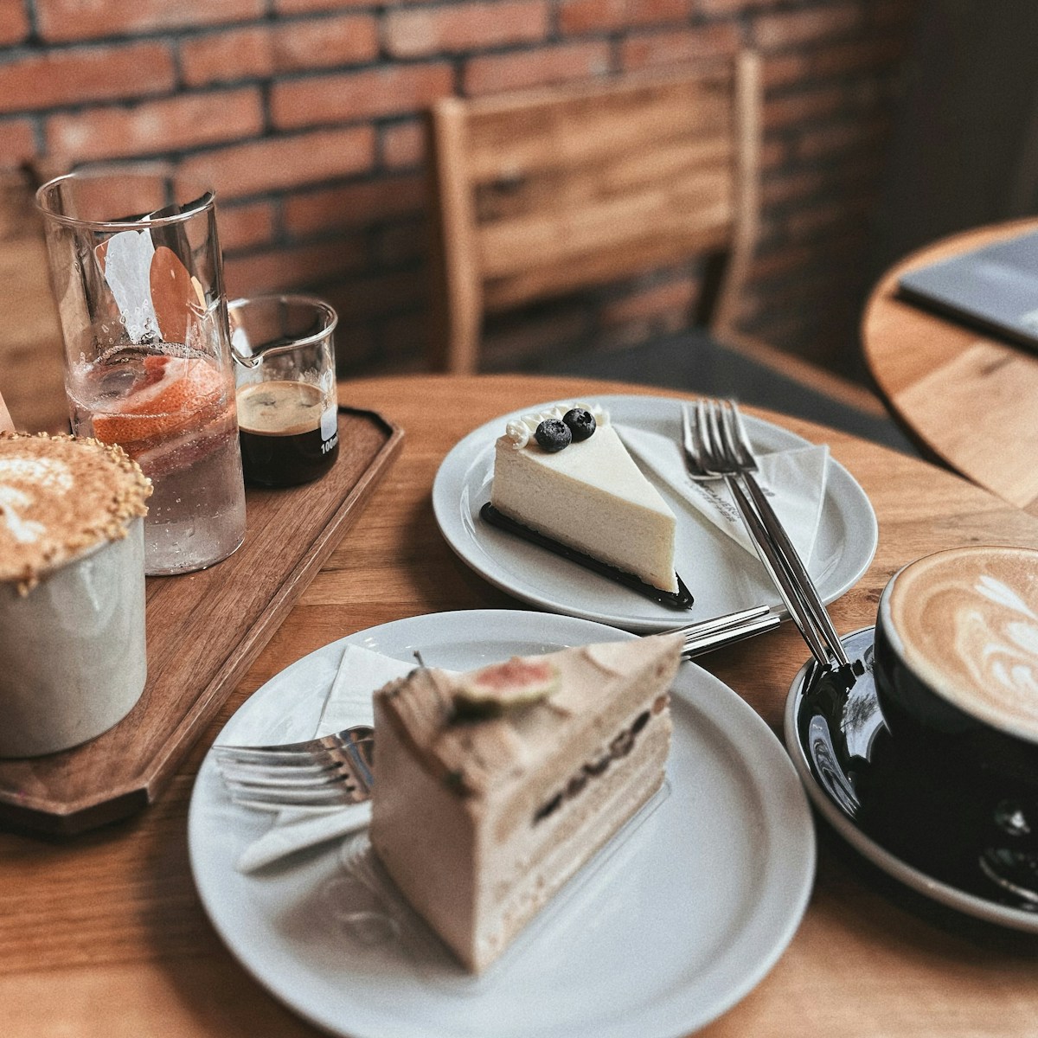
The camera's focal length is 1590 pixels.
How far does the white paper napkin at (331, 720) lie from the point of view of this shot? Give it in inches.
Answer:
About 19.7 in.
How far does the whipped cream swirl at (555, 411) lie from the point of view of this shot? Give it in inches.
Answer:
About 25.9 in.
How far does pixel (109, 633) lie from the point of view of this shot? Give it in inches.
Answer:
About 18.8 in.
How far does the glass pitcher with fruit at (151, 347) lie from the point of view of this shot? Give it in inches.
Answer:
About 22.0 in.
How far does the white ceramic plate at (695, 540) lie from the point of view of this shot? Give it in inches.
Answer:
About 24.4 in.
